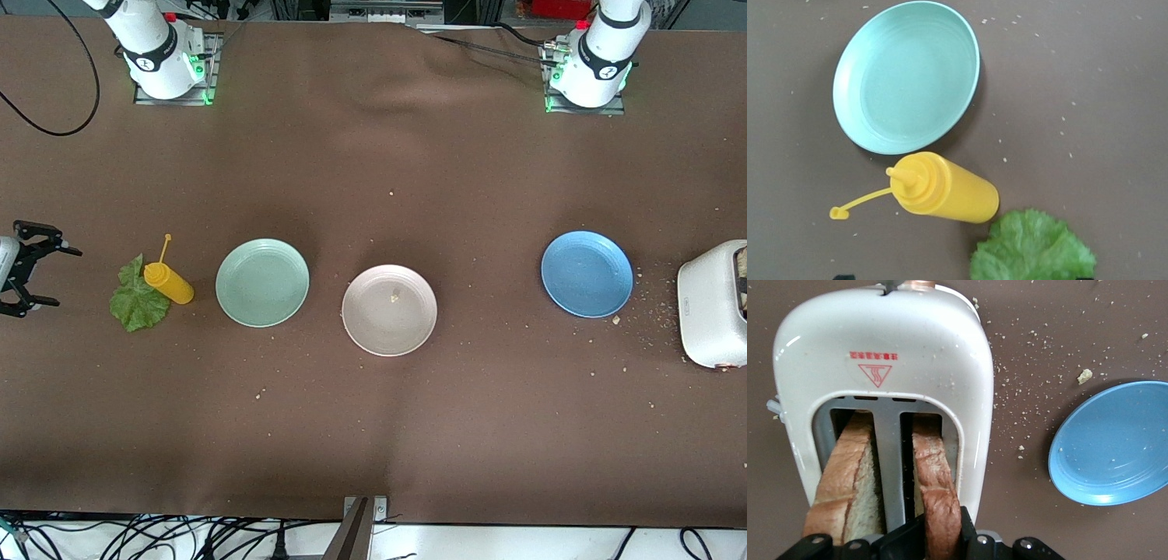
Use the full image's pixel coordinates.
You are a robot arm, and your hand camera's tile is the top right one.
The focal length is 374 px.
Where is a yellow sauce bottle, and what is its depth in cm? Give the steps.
Position in the image: (948, 188)
Endpoints: (915, 214), (916, 153)
Span in the image = sqrt((916 - 915)^2 + (214 - 153)^2) = 61 px
True span ≈ 4.5 cm
Distance from the camera = focal length * true span / span in the image = 374 * 4.5 / 61 = 27.6 cm
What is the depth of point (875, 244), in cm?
43.4
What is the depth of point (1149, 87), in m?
0.382
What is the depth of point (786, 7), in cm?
57.9
